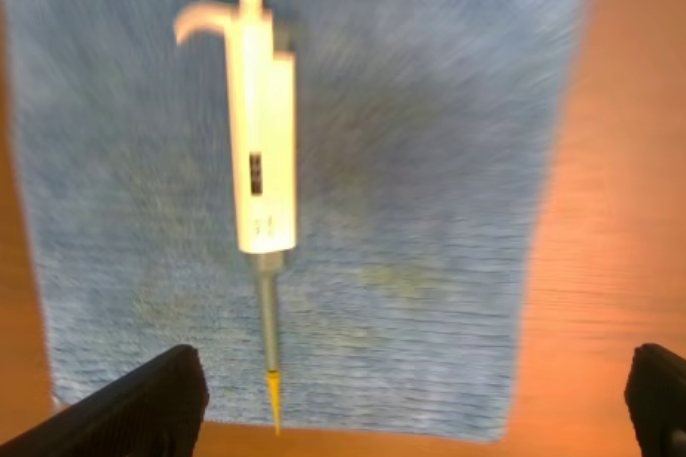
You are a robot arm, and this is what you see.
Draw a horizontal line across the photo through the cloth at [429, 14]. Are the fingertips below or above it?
below
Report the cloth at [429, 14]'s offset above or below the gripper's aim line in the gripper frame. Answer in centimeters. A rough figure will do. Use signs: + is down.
-5
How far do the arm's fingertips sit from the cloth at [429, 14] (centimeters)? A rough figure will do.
19
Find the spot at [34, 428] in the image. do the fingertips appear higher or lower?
higher
